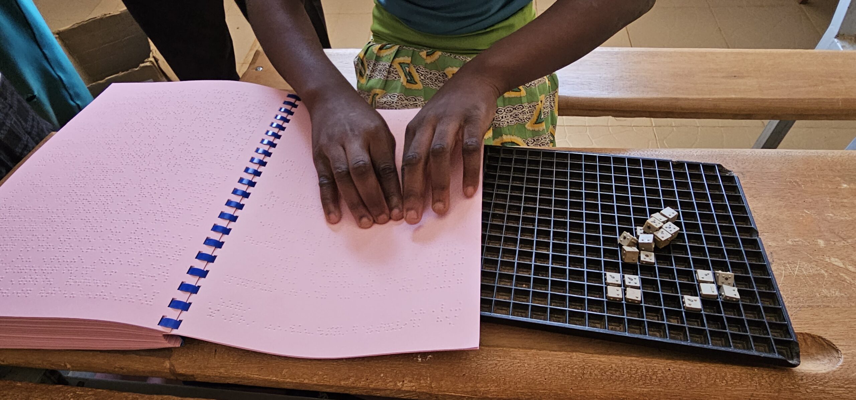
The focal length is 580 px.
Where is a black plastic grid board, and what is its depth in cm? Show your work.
Pixel: (581, 246)
Opposite edges: (484, 208), (784, 306)
Size in the image = sqrt((784 - 484)**2 + (306 - 208)**2) = 316 px
Physical size ~ 28.1 cm
Distance from the camera = focal length * physical size / size in the image = 580 * 28.1 / 316 = 51.6 cm
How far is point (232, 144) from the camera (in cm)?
62.2
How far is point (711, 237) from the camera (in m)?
0.530
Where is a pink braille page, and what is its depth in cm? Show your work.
Pixel: (338, 271)
Opposite edges: (210, 268), (477, 271)
Size in the image = sqrt((477 - 210)**2 + (271 - 268)**2) = 267 px
Physical size ~ 22.9 cm
Distance from the camera = focal length * physical size / size in the image = 580 * 22.9 / 267 = 49.7 cm
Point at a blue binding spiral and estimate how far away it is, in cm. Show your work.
Pixel: (231, 215)
Opposite edges: (168, 326), (296, 95)
Size in the image = sqrt((296 - 168)**2 + (326 - 95)**2) = 264 px
Physical size ~ 24.2 cm
Distance from the camera = focal length * physical size / size in the image = 580 * 24.2 / 264 = 53.2 cm
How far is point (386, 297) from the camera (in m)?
0.487
